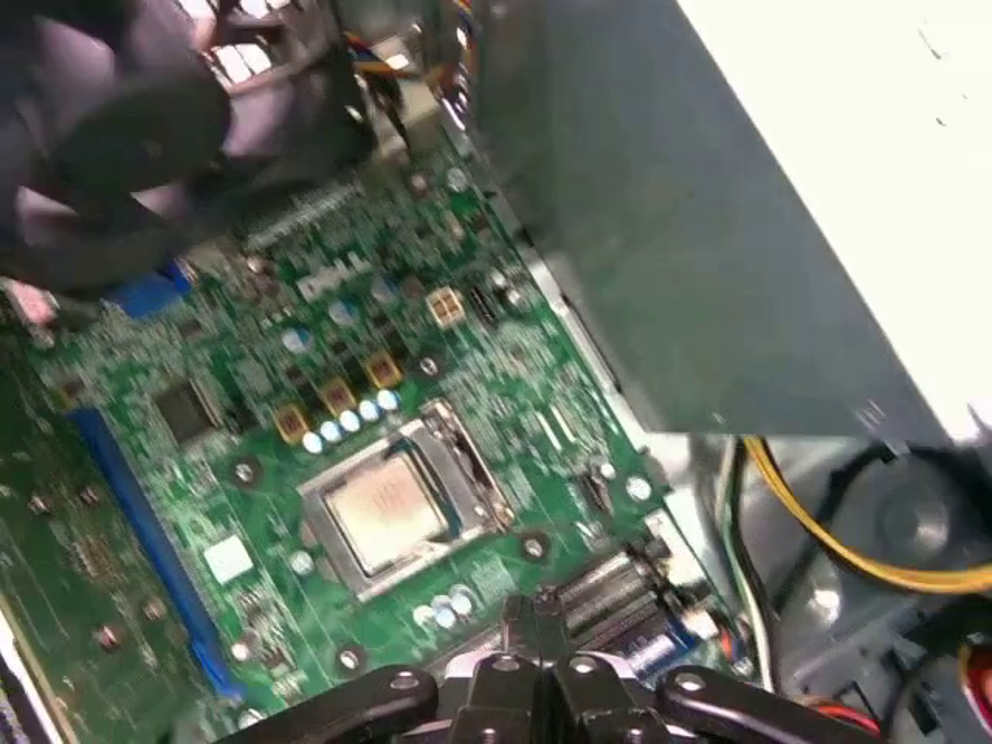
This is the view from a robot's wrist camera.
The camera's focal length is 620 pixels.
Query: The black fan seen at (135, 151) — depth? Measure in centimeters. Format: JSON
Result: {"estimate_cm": 12.8}
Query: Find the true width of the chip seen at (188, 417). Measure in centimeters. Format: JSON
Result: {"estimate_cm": 1.5}
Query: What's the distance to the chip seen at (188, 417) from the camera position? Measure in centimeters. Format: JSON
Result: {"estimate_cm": 21.8}
